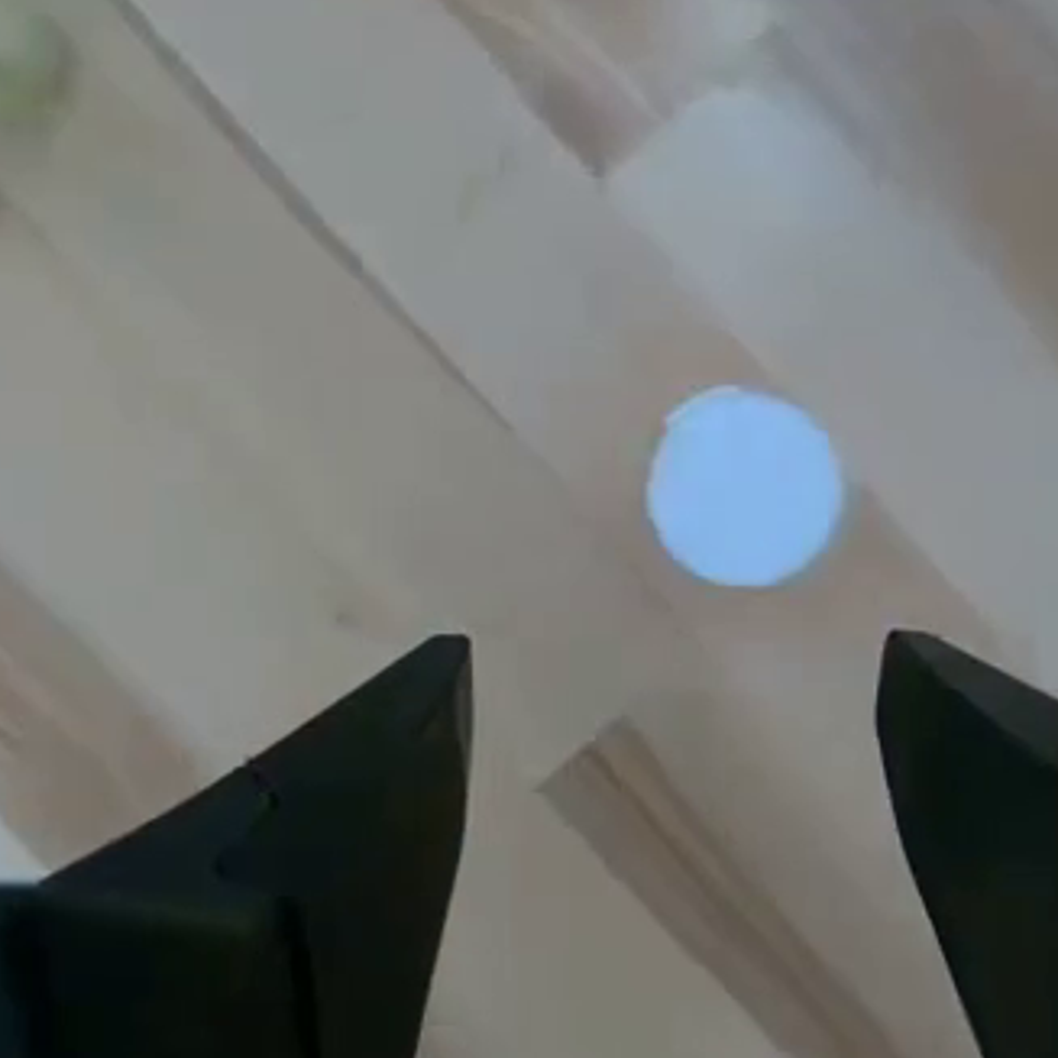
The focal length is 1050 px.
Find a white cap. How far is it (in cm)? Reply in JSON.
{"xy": [745, 473], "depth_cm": 14.4}
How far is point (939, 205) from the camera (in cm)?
19.9
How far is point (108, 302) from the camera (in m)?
0.208
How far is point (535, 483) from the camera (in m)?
0.207
